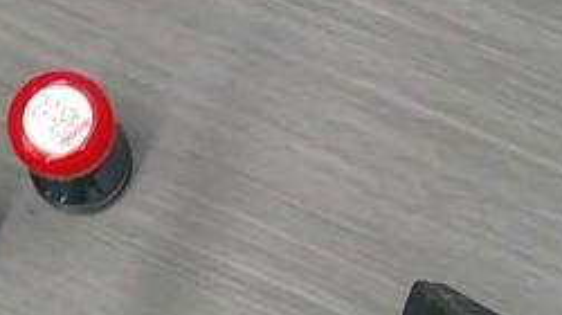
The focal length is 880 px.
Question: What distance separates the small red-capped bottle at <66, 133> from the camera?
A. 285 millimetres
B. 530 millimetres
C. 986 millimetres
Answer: A

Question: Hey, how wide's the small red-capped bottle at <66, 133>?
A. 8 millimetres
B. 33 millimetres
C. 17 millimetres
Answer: B

